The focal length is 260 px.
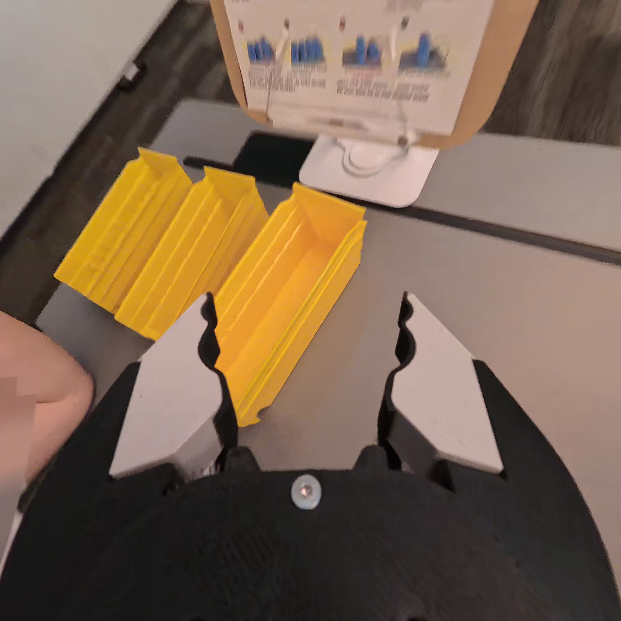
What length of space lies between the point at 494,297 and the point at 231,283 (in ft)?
1.149

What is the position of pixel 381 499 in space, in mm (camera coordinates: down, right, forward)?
(35, 13, 49)

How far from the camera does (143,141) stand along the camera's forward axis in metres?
1.952

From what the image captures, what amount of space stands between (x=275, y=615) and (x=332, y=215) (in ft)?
1.151

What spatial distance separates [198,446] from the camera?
6.4 centimetres

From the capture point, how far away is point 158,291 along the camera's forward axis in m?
0.427

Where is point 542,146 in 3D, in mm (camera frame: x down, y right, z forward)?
(-248, 352, 395)

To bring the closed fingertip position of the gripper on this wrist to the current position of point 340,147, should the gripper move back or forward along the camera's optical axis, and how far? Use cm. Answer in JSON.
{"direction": "forward", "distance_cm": 33.9}

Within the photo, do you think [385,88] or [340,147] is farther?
[340,147]

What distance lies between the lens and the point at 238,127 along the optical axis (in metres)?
0.590

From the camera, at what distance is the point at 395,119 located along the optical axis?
0.971ft

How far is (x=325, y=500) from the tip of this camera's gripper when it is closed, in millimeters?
115

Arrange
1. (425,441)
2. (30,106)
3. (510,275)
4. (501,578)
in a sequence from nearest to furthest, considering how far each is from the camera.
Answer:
(501,578) < (425,441) < (510,275) < (30,106)

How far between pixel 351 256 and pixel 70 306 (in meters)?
0.622

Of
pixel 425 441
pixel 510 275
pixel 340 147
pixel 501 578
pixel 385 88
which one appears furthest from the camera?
pixel 340 147

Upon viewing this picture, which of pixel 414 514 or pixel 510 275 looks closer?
pixel 414 514

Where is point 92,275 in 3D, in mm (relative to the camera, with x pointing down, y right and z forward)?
(-66, -413, 494)

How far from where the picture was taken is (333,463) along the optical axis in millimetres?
349

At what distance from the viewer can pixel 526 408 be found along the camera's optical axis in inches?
12.25

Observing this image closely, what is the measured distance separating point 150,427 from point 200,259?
17.86 inches

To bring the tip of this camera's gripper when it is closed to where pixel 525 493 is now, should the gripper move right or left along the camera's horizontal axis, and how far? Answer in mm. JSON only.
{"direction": "right", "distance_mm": 46}

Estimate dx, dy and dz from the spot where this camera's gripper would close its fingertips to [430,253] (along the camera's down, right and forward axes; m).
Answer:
(-0.073, 0.183, 0.241)

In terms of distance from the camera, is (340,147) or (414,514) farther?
(340,147)

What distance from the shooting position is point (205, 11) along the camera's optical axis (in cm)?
227.7

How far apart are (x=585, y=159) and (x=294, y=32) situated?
43.0 centimetres

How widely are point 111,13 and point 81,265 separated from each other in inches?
118.09

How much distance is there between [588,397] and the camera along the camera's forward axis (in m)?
0.299
